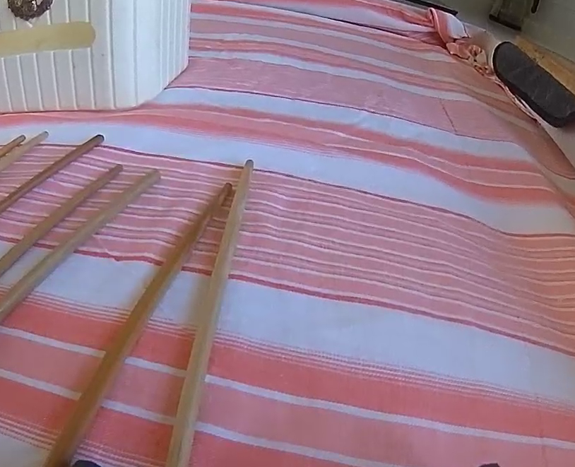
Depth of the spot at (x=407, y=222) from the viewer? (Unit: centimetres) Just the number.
20.9
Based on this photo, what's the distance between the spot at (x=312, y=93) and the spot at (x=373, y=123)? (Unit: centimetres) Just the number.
5.8
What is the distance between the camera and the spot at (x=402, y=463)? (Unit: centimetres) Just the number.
11.3
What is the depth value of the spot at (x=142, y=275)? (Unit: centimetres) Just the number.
15.9
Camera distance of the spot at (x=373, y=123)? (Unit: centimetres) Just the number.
29.5
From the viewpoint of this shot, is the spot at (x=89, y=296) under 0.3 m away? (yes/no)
yes
